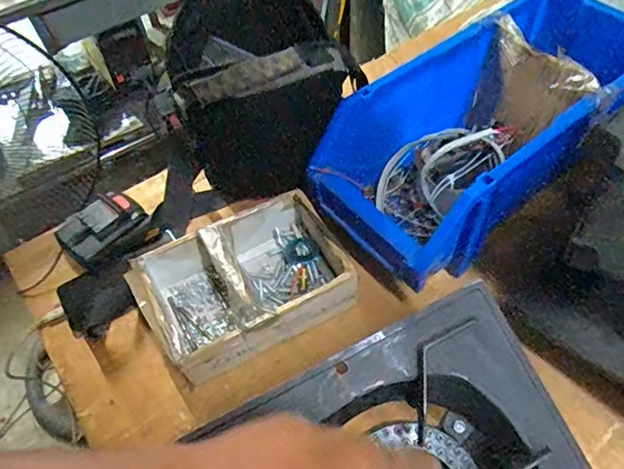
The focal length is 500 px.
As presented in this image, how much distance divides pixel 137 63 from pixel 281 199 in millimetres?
1384

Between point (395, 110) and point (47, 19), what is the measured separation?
1086 mm

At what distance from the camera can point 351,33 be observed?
1690 mm

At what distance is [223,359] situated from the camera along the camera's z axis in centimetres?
54.8

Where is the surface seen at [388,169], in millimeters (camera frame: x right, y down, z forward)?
(108, -93, 711)

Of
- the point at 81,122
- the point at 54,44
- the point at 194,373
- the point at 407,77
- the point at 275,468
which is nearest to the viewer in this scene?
the point at 275,468

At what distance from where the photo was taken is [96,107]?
1833 millimetres

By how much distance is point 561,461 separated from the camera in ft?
1.398

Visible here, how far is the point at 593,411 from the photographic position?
0.533 m

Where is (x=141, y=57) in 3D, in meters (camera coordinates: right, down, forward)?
(-0.584, -0.605, 1.718)

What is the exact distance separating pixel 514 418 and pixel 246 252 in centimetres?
37.7

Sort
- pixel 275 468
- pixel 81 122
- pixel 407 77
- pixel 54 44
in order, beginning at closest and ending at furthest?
pixel 275 468, pixel 407 77, pixel 54 44, pixel 81 122

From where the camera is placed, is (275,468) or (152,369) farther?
(152,369)

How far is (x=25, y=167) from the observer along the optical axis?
67.20 inches

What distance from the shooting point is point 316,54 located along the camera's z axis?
524 millimetres

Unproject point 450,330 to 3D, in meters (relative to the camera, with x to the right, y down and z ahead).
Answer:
(0.119, 0.082, 0.431)

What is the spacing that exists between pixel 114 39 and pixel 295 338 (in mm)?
1439

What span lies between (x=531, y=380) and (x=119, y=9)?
4.655ft

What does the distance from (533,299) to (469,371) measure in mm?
170

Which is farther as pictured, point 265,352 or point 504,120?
point 504,120

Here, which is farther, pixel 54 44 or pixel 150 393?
pixel 54 44

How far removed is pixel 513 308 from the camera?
568mm

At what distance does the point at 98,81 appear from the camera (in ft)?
5.788
